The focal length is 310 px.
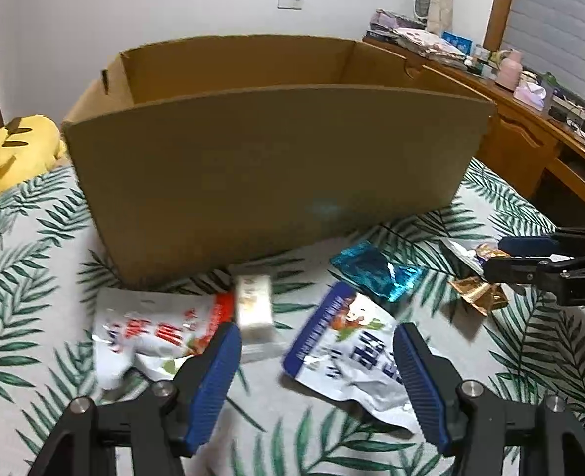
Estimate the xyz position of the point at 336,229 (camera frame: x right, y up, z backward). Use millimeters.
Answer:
(34, 7, -233)

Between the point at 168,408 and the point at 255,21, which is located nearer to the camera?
the point at 168,408

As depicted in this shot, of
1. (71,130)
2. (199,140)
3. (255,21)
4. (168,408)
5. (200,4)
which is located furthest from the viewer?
(255,21)

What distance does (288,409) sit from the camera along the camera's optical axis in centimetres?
14.3

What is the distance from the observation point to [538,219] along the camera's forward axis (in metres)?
0.298

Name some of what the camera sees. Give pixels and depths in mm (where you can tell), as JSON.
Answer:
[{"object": "small white bar", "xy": [252, 302], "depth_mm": 174}, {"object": "yellow plush toy", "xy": [14, 142]}, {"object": "cardboard box", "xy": [271, 167], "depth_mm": 165}, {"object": "red-and-white packet", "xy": [148, 332], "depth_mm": 150}, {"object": "blue-and-white packet", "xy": [351, 356], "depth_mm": 152}, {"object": "teal wrapper", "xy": [375, 266], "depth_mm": 202}]

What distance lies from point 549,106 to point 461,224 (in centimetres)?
150.1

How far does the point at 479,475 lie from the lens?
0.131ft

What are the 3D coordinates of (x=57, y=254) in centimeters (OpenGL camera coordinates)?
(-20.3, -1.1, -20.3)

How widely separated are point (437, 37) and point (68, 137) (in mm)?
2098

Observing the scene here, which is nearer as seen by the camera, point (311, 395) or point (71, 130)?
point (71, 130)

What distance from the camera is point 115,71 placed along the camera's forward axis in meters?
0.214

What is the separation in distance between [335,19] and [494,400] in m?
2.286

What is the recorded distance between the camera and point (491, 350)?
170 mm

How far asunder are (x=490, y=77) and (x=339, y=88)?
1.817 metres

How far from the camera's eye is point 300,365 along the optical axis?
0.498 ft

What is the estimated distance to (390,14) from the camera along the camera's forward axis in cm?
158.3

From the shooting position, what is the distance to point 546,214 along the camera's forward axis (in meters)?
1.144
